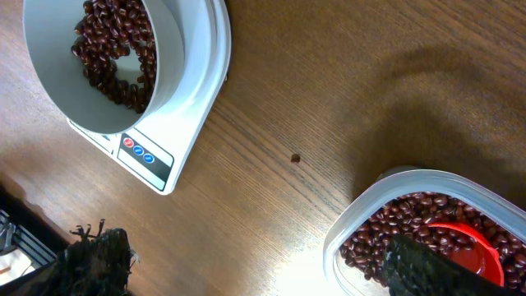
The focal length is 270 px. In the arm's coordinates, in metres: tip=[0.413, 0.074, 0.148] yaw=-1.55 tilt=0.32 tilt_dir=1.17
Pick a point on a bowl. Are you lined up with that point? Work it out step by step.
Bowl: at (52, 16)
Going straight down, the gripper lands at: (313, 137)
Offset right in the picture ≈ -0.197 m
Offset up in the picture ≈ 0.097 m
Picture right, in the arm's axes = (cos(yaw), sin(yaw)) = (cos(-1.55), sin(-1.55)) = (0.021, -1.000)
Picture up, in the arm's axes = (-sin(yaw), cos(yaw)) = (1.000, 0.021)
Move = offset right × picture right + offset up × picture up = -0.197 × (0.021, -1.000) + 0.097 × (1.000, 0.021) = (0.093, 0.199) m
Target = tip + move = (0.413, 0.074) + (0.093, 0.199) = (0.506, 0.273) m
Length of the move = √(0.093² + 0.199²) = 0.220 m
Lined up (within 0.02 m)? 0.220 ≥ 0.02, so no
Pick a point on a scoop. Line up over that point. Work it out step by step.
Scoop: at (477, 259)
Going straight down, the gripper lands at: (313, 137)
Offset right in the picture ≈ 0.119 m
Offset up in the picture ≈ -0.060 m
Picture right, in the arm's axes = (cos(yaw), sin(yaw)) = (cos(-1.55), sin(-1.55)) = (0.021, -1.000)
Picture up, in the arm's axes = (-sin(yaw), cos(yaw)) = (1.000, 0.021)
Move = offset right × picture right + offset up × picture up = 0.119 × (0.021, -1.000) + (-0.060) × (1.000, 0.021) = (-0.058, -0.120) m
Target = tip + move = (0.413, 0.074) + (-0.058, -0.120) = (0.355, -0.046) m
Length of the move = √((-0.058)² + (-0.120)²) = 0.133 m
Lined up before the move (within 0.02 m)? 0.133 ≥ 0.02, so no
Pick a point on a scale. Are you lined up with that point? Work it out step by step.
Scale: at (149, 149)
Going straight down, the gripper lands at: (313, 137)
Offset right in the picture ≈ -0.164 m
Offset up in the picture ≈ -0.022 m
Picture right, in the arm's axes = (cos(yaw), sin(yaw)) = (cos(-1.55), sin(-1.55)) = (0.021, -1.000)
Picture up, in the arm's axes = (-sin(yaw), cos(yaw)) = (1.000, 0.021)
Move = offset right × picture right + offset up × picture up = -0.164 × (0.021, -1.000) + (-0.022) × (1.000, 0.021) = (-0.025, 0.164) m
Target = tip + move = (0.413, 0.074) + (-0.025, 0.164) = (0.388, 0.238) m
Length of the move = √((-0.025)² + 0.164²) = 0.166 m
Lined up (within 0.02 m)? 0.166 ≥ 0.02, so no
